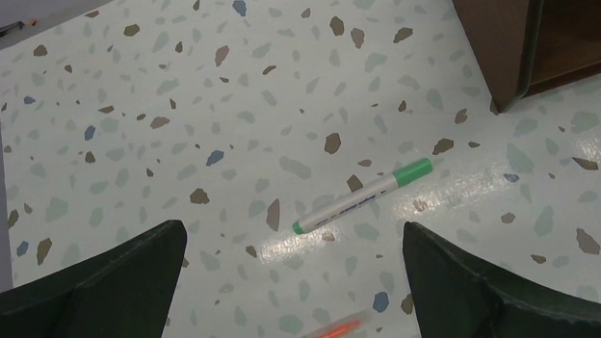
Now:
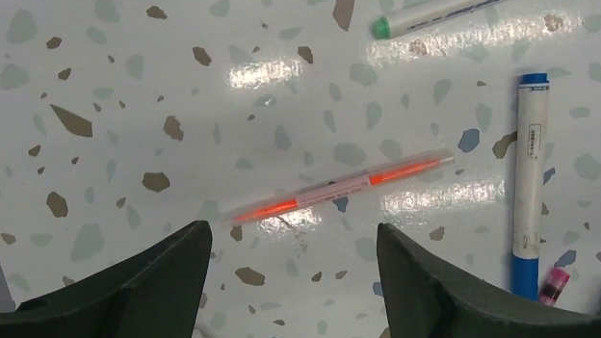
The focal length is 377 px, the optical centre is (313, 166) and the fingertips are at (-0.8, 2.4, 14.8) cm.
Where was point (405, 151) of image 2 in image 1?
[332, 316]
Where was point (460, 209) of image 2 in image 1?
out of view
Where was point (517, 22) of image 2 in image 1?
[394, 209]
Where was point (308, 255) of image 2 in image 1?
out of view
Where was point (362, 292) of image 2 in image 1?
out of view
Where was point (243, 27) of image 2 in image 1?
[209, 238]
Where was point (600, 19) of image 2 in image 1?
[452, 199]
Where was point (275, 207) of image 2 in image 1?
out of view
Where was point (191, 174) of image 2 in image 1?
out of view
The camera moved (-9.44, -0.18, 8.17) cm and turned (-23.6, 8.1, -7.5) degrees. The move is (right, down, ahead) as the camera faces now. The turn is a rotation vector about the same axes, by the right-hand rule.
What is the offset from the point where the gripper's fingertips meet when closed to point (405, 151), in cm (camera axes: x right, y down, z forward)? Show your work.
Same point in image 1: (332, 316)
Lens distortion: small
Without the rotation = (332, 316) rotated by (23.6, -8.1, 7.5) degrees = (270, 152)
Parallax in x = 270 − 405 = -135 px
Pixels from centre = 270 − 313 = -43 px
Depth = (focal length × move right − pixels from centre × move ahead) ÷ parallax = (377 × (-9.44) − (-43) × 8.17) ÷ (-135) = (-3558.88 − (-351.31)) ÷ (-135) = -3207.57 ÷ (-135) = 23.8 cm
Right of the camera = (x − centre x) × depth ÷ focal length = (405 − 313) × 23.8 ÷ 377 = 5.8 cm
Down from the camera = (y − centre y) × depth ÷ focal length = (151 − 166) × 23.8 ÷ 377 = -0.9 cm
From the fingertips = (right, down, depth) − fingertips = (5.8, -0.9, 23.8) − (-0.8, 2.4, 14.8) = (6.6, -3.3, 9.0) cm
If I closed now, would that point be between the fingertips? no
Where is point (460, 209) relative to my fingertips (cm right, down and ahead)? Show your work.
Same point in image 1: out of view, so can't triangulate
Depth by eye ≈ 24.3 cm
Right of the camera = (x − centre x) × depth ÷ focal length = (460 − 313) × 24.3 ÷ 377 = 9.5 cm
Down from the camera = (y − centre y) × depth ÷ focal length = (209 − 166) × 24.3 ÷ 377 = 2.8 cm
From the fingertips = (right, down, depth) − fingertips = (9.5, 2.8, 24.3) − (-0.8, 2.4, 14.8) = (10.3, 0.4, 9.5) cm
If I closed now, would that point be between the fingertips? no
